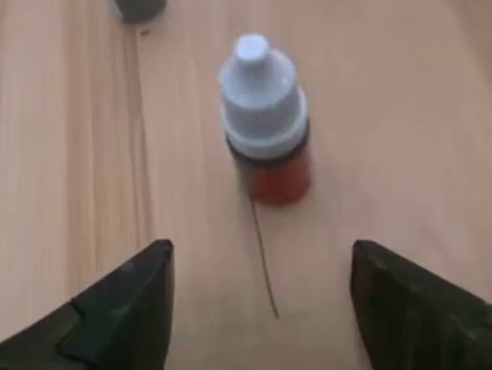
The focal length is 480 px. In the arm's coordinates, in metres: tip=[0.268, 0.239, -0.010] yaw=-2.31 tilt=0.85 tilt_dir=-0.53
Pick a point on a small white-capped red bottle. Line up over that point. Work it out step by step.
Small white-capped red bottle: pixel (265, 125)
Spot straight below the gripper: (273, 266)
Offset right in the image ≈ 0.004 m
Offset up in the image ≈ 0.017 m
Image right, in the arm's axes = (cos(yaw), sin(yaw)) = (cos(-2.31), sin(-2.31)) = (-0.674, -0.739)
Image up, in the arm's axes = (-sin(yaw), cos(yaw)) = (0.739, -0.674)
Move = offset right · image right + offset up · image up = 0.004 · (-0.674, -0.739) + 0.017 · (0.739, -0.674) = (0.010, -0.014) m
Goal = tip + move = (0.268, 0.239) + (0.010, -0.014) = (0.278, 0.225) m
Length of the move = √(0.010² + (-0.014)²) = 0.017 m
Already lined up (within 0.02 m)? 0.017 < 0.02, so yes
